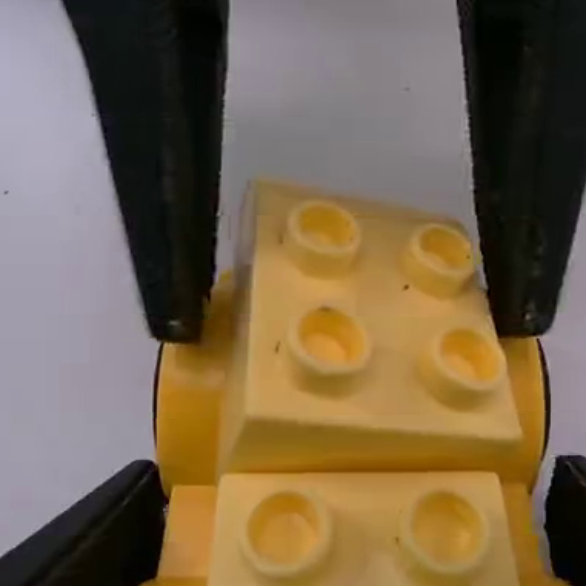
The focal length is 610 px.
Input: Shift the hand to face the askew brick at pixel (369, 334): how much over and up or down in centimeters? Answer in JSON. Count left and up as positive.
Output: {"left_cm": -0.1, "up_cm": 3.6}
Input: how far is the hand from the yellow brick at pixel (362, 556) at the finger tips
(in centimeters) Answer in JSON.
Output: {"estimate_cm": 3.3}
